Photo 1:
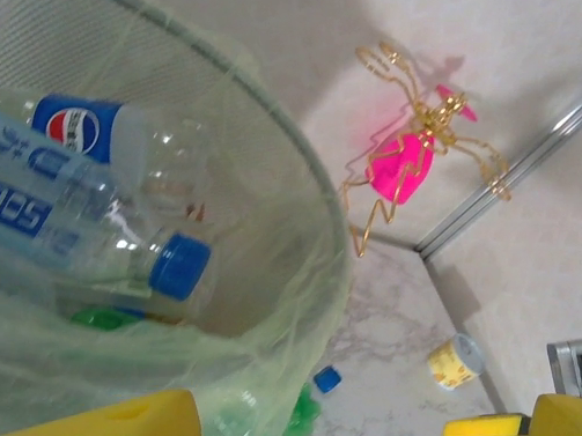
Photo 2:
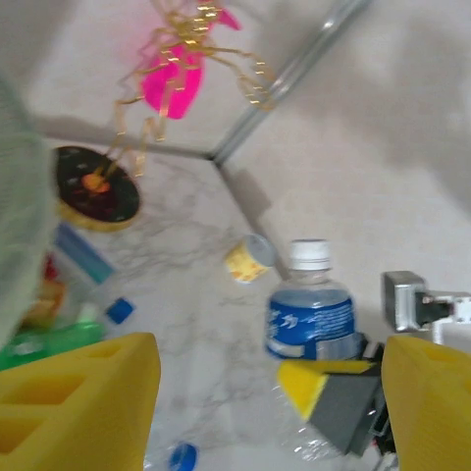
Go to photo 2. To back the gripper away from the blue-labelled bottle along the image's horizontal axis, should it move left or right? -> left
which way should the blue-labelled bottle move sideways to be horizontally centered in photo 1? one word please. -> right
